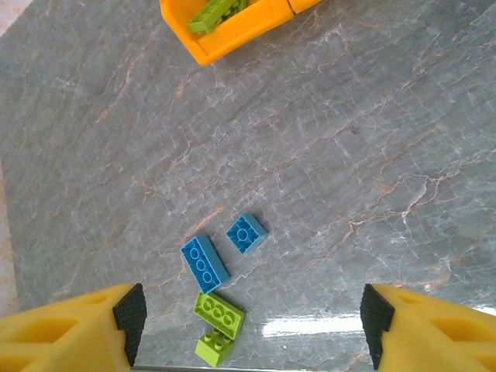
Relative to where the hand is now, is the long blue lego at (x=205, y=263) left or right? Left
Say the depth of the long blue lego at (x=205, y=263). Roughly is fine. ~358mm
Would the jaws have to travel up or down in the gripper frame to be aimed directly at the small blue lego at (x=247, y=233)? Down
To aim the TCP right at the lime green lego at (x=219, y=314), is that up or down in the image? Down
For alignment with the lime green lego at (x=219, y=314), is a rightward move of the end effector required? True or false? False
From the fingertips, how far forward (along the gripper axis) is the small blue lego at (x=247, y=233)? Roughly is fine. ~203mm
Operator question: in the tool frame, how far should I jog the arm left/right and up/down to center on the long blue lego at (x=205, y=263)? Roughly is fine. 54mm left, 170mm down
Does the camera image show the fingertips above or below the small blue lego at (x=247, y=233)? Below
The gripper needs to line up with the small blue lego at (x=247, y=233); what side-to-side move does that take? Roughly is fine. 4mm left
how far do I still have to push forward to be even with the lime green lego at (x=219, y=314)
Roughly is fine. ~190mm
